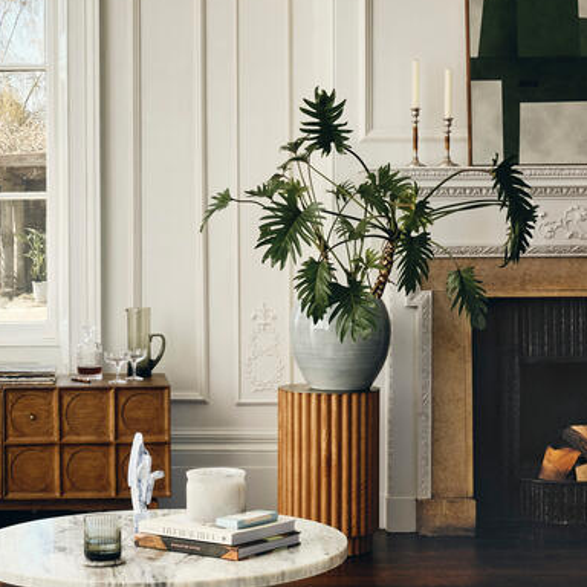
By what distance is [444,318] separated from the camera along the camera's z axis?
4.40 m

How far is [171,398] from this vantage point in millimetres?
4700

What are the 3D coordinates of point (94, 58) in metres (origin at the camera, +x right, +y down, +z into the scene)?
(-0.77, -0.90, 4.70)

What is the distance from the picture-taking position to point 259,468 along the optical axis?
4.74 meters

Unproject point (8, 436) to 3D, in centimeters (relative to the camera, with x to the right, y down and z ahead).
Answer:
(-100, 50, 430)

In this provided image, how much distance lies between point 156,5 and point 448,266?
1.52 metres

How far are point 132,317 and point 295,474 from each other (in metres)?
0.91

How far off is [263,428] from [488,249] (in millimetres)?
1121

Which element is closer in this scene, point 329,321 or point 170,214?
point 329,321

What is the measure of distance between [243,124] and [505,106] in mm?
1005

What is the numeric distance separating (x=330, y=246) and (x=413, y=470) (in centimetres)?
87

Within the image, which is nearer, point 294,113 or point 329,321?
point 329,321

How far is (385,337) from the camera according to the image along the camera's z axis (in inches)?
161

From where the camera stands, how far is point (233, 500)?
8.44 feet

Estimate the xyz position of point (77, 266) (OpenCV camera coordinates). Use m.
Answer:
(-0.84, -0.10, 4.77)

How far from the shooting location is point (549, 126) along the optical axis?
4.40 m

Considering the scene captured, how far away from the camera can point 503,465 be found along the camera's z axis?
461 cm

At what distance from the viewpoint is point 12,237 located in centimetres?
497

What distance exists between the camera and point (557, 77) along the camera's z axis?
4.40 metres

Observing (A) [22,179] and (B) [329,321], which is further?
(A) [22,179]

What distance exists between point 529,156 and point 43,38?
201cm
